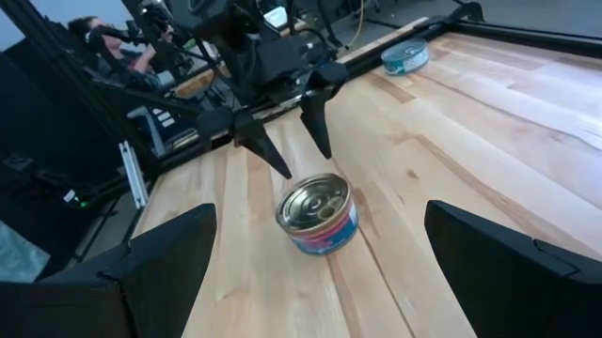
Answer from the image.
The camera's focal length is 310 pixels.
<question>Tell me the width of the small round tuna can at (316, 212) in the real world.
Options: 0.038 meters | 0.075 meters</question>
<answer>0.075 meters</answer>
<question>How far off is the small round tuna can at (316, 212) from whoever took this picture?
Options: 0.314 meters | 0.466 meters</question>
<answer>0.314 meters</answer>
